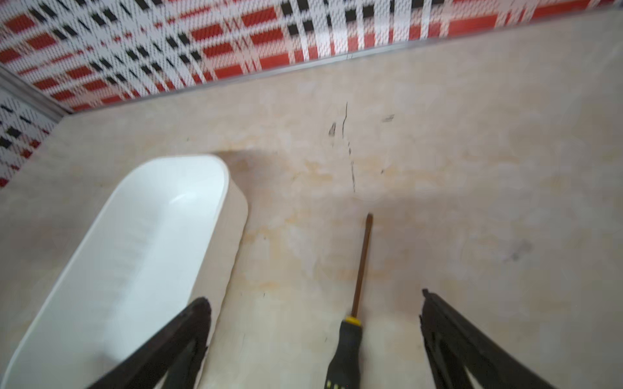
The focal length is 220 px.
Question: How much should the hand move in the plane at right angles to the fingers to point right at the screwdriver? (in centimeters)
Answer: right 2.3 cm; down 10.1 cm

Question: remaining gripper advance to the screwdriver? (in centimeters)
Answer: roughly 2.7 cm

